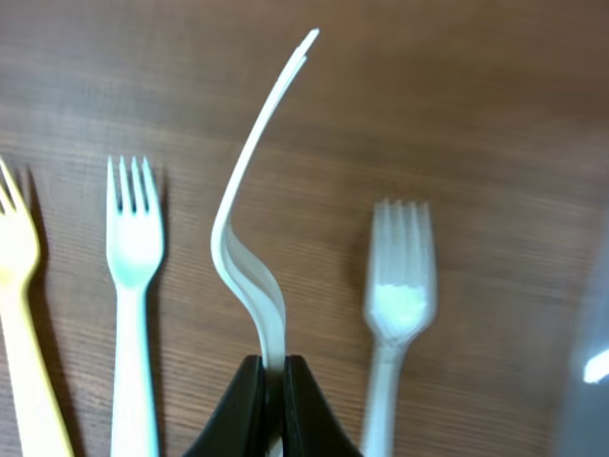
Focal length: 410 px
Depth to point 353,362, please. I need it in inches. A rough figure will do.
8 in
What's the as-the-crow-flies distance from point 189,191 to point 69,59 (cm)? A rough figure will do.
8 cm
